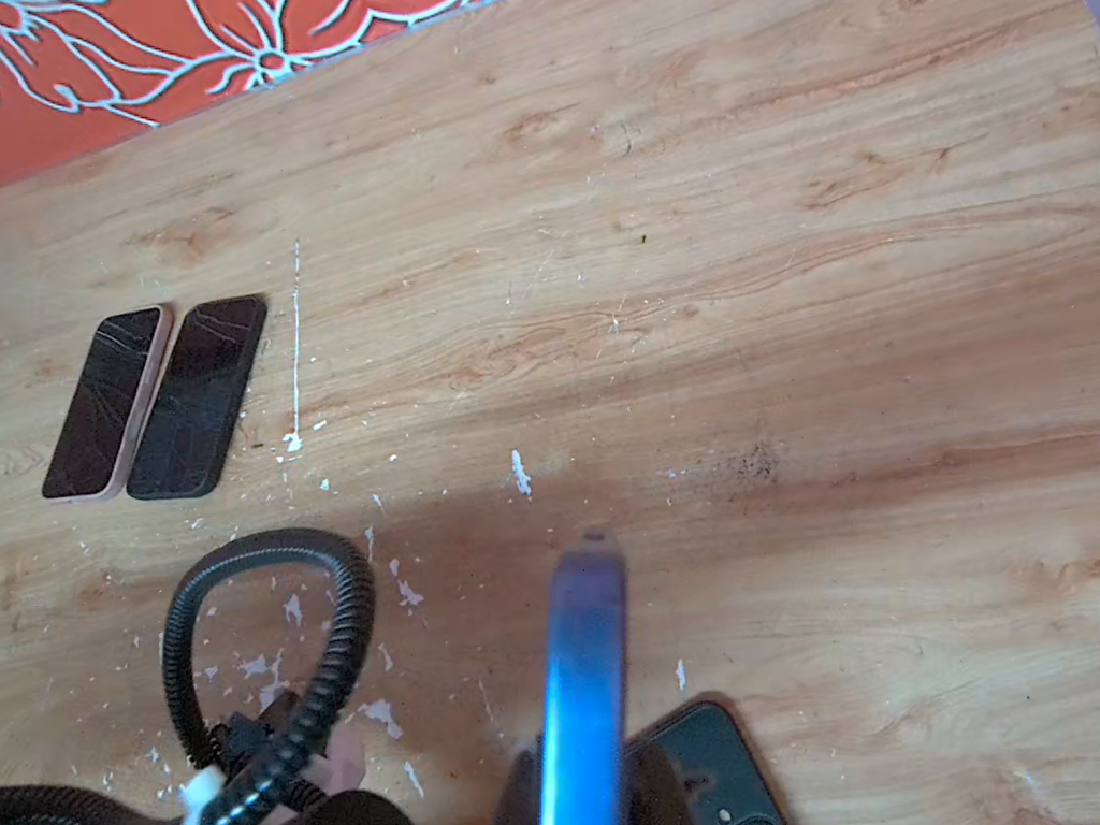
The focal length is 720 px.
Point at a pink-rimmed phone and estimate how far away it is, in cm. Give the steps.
Position in the image: (107, 406)
Edges: (77, 501), (142, 309)
Size in pixels = sqrt((142 - 77)**2 + (501 - 309)**2) = 203 px
Actual size ~ 14.9 cm
Depth = focal length * actual size / size in pixels = 720 * 14.9 / 203 = 52.8 cm
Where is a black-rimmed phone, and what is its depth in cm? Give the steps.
Position in the image: (197, 401)
Edges: (167, 499), (228, 299)
Size in pixels = sqrt((228 - 167)**2 + (499 - 299)**2) = 209 px
Actual size ~ 14.9 cm
Depth = focal length * actual size / size in pixels = 720 * 14.9 / 209 = 51.3 cm
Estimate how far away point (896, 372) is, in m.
0.38
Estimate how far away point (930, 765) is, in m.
0.30
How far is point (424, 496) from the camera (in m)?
0.44
